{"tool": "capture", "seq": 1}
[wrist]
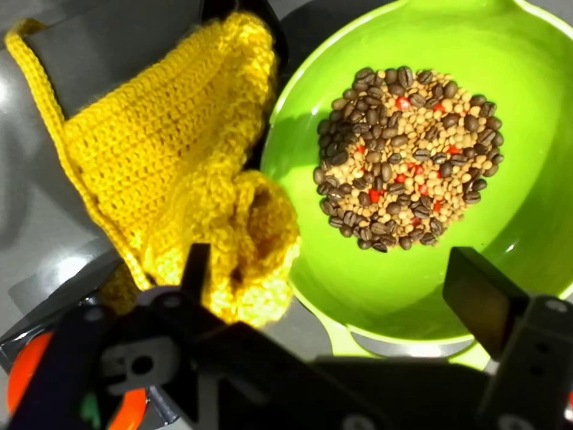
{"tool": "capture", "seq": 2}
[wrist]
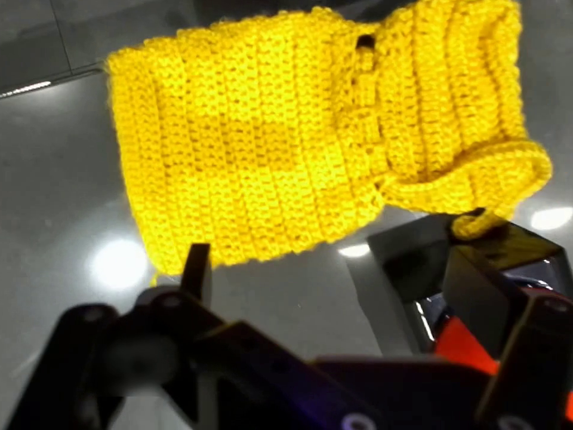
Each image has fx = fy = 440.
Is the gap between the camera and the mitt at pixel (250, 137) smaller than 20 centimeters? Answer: no
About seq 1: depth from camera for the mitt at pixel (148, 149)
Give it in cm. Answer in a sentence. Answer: I'd say 29.5 centimeters.
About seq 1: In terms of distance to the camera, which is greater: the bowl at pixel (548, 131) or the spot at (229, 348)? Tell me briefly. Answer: The bowl at pixel (548, 131), I'd say.
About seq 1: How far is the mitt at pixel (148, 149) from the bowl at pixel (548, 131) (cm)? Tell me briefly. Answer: About 25.1 centimeters apart.
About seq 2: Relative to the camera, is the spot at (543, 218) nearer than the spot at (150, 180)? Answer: no
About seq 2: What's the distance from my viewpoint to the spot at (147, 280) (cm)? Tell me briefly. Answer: Looks like 36.1 centimeters.
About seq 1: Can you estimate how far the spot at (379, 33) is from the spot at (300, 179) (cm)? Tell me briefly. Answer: Roughly 10.2 centimeters in a straight line.
